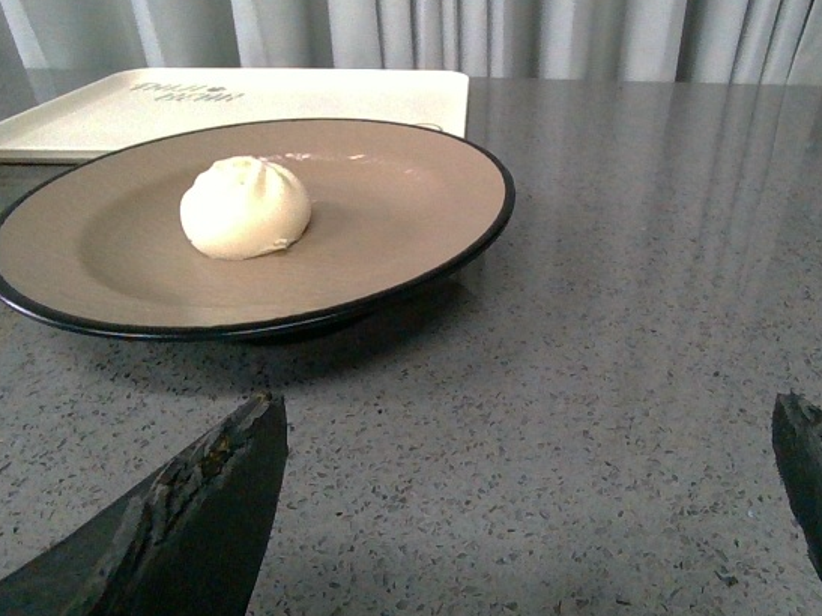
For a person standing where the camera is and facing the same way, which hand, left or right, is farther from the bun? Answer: right
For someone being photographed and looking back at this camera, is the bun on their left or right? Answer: right
